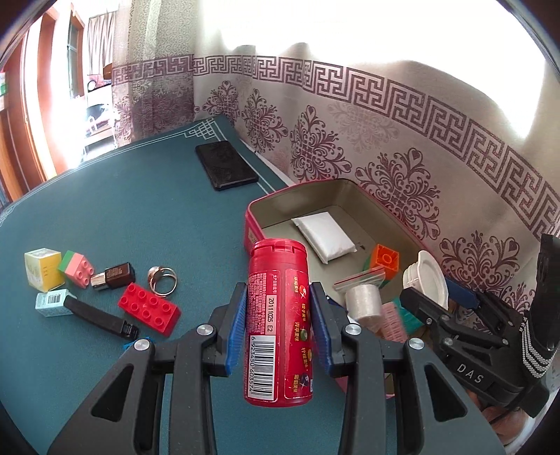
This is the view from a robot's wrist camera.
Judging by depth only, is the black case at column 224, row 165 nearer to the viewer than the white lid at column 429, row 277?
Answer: no
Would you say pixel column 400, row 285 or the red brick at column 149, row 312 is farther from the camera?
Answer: Pixel column 400, row 285 is the farther one.
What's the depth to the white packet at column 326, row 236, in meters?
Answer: It's roughly 0.271 meters from the lens.
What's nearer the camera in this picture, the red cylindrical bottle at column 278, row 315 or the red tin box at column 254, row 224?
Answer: The closer one is the red cylindrical bottle.
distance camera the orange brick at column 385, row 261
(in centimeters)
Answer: It's roughly 22.7 centimeters from the lens.
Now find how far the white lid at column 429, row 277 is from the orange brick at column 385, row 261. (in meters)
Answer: They're about 0.065 meters apart.
